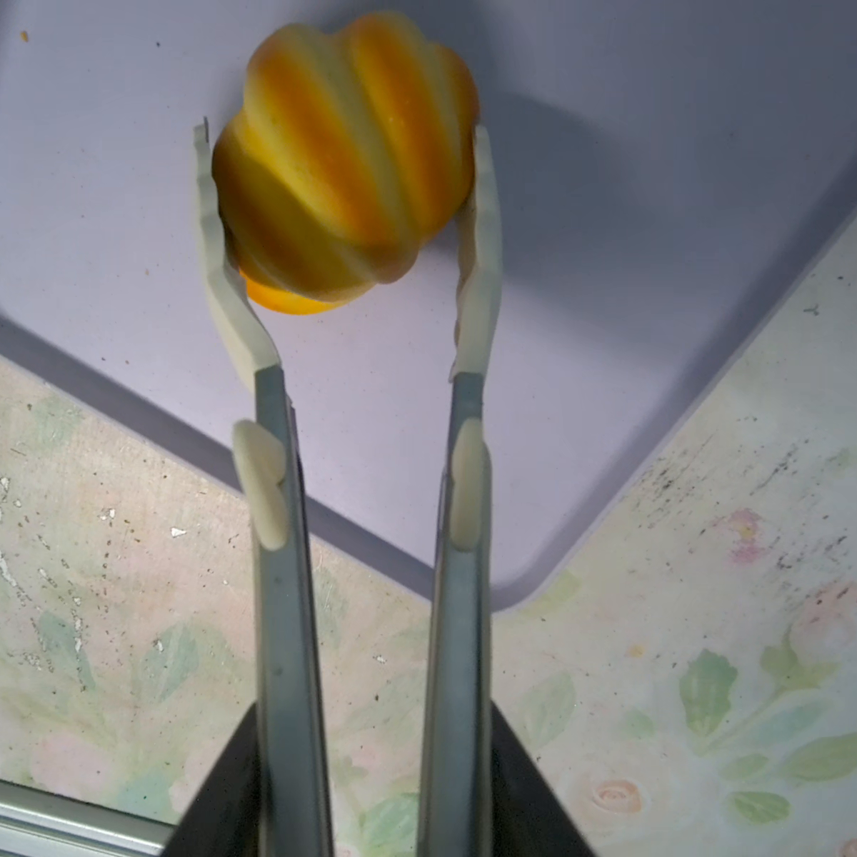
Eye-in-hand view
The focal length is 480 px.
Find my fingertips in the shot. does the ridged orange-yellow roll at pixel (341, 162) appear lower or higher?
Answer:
Higher.
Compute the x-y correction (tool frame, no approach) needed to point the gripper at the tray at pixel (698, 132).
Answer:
Right 113 mm, up 104 mm.
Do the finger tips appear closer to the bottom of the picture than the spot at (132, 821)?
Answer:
No.
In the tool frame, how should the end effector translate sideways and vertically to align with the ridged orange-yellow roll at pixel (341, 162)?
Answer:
Left 4 mm, up 93 mm.
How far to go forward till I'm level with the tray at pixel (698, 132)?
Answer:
About 126 mm.
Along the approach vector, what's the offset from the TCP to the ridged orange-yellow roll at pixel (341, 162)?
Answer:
About 66 mm.
